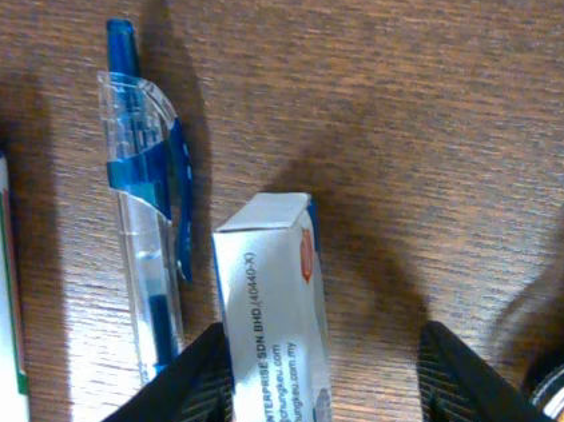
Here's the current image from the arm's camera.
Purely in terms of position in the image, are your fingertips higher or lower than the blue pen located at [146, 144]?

Lower.

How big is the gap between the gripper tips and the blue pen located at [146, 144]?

Roughly 5.7 centimetres.

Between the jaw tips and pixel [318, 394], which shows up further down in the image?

Pixel [318, 394].

